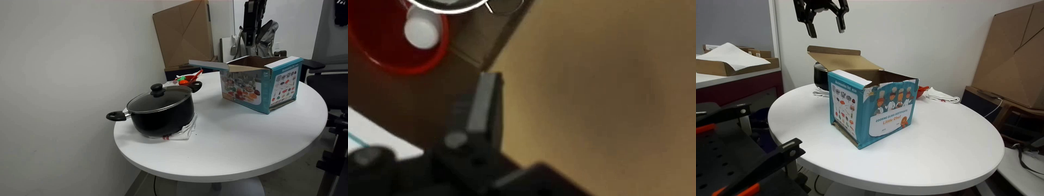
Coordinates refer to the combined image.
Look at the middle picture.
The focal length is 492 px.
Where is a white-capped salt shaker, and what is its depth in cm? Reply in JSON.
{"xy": [422, 29], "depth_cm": 39.7}
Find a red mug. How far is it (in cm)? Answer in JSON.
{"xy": [364, 15], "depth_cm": 40.7}
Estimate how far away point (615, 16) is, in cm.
23.9
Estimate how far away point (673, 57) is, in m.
0.237
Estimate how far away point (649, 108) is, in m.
0.252
